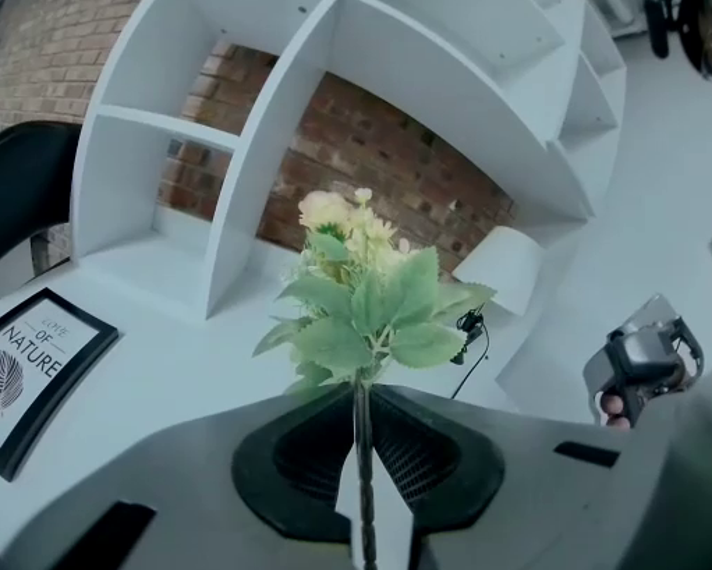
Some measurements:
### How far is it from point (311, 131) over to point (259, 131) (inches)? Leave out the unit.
11.9

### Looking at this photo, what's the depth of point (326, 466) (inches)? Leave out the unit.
3.2

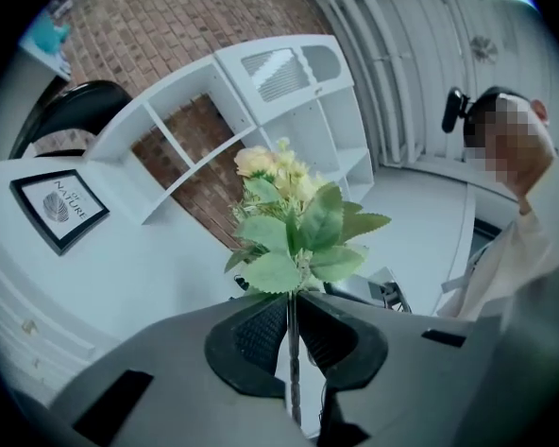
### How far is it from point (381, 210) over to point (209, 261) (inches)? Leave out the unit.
55.0

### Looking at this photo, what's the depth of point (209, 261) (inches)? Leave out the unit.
24.8

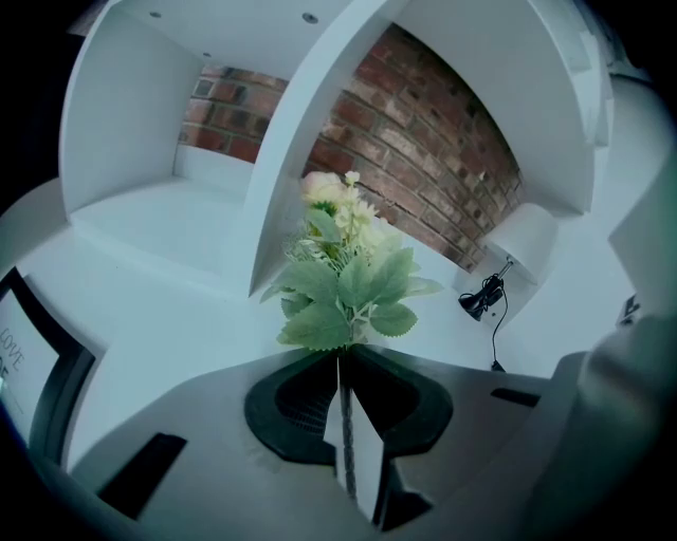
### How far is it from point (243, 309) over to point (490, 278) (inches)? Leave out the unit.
23.1

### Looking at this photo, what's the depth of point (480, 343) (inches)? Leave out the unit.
10.7

